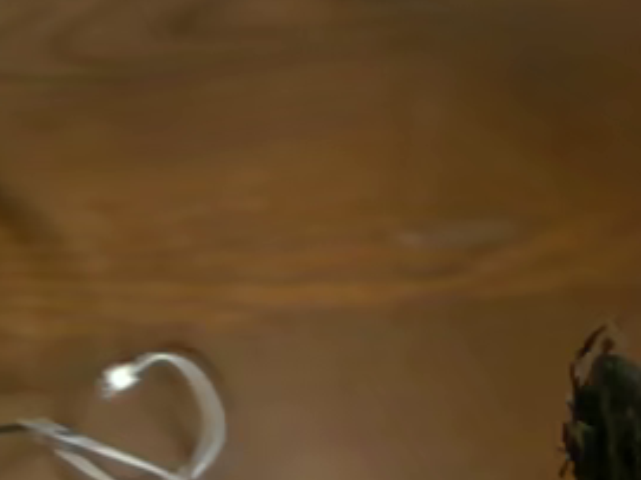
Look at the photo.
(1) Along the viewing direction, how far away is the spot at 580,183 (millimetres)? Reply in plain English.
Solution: It's 557 mm away.
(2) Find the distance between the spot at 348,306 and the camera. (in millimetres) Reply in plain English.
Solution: Maybe 543 mm.
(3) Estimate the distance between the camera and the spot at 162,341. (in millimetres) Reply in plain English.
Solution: Roughly 543 mm.
